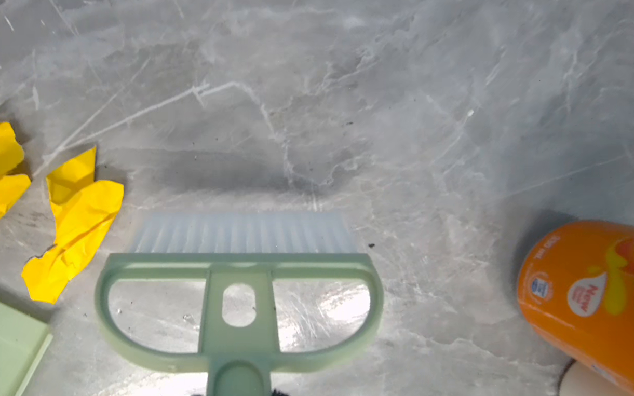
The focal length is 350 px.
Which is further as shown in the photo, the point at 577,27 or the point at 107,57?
the point at 577,27

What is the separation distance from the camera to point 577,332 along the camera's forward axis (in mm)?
180

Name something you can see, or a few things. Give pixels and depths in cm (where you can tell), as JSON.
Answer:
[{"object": "pale green brush", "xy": [238, 300]}, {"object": "scraps", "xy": [76, 230], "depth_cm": 17.0}]

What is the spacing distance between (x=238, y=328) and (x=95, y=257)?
129mm

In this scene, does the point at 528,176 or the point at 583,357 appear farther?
the point at 528,176

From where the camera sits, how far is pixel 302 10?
185 millimetres

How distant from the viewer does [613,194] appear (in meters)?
0.227

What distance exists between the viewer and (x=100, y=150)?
17.1 cm

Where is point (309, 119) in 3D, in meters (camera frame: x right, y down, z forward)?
(-0.006, -0.039, 0.191)

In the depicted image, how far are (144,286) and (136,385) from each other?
0.196 ft

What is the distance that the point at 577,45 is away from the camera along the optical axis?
8.42 inches

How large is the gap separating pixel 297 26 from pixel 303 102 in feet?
0.117

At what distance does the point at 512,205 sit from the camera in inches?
8.57

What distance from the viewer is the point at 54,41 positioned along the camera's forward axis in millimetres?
161

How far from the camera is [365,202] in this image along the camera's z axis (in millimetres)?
202

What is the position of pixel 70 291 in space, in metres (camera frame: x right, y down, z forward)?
(-0.142, 0.051, 0.175)

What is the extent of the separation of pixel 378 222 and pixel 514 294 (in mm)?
87
